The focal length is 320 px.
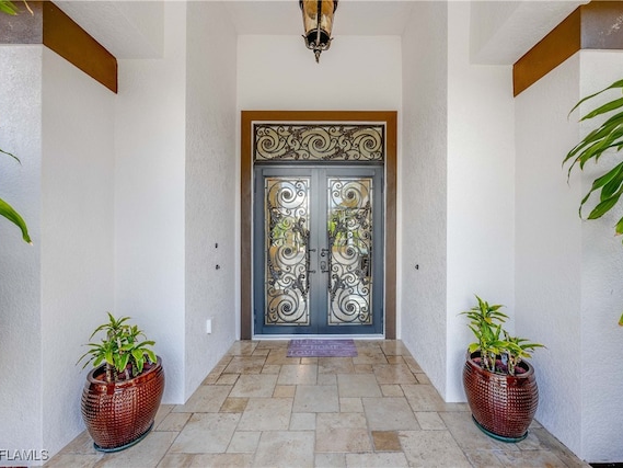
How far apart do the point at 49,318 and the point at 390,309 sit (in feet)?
10.6

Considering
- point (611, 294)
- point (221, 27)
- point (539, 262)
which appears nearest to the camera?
point (611, 294)

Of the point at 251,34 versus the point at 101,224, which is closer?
the point at 101,224

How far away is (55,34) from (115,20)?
36cm

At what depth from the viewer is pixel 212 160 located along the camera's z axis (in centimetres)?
313

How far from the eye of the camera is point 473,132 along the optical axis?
2.48 meters

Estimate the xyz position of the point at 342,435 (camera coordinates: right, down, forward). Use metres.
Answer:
(0.21, 1.35, 2.11)

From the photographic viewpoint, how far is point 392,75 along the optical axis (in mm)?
3907

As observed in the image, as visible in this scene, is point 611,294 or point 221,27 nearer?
point 611,294

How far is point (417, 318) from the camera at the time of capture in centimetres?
324

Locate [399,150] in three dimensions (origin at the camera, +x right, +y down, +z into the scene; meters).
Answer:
(1.09, -1.03, 3.87)

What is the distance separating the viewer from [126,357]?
2.03 m

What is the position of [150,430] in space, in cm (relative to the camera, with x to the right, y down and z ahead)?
(-110, 134, 221)

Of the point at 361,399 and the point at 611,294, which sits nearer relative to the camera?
the point at 611,294

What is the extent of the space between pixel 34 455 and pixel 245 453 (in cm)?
125

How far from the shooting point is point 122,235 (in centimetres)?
257

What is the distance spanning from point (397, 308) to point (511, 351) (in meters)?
1.85

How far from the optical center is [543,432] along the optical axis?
2.12 metres

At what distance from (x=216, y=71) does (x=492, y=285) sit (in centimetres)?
323

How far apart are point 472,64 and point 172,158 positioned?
248 centimetres

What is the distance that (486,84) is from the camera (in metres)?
2.48

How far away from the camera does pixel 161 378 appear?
7.15 ft

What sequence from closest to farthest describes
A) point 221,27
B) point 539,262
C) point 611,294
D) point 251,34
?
1. point 611,294
2. point 539,262
3. point 221,27
4. point 251,34
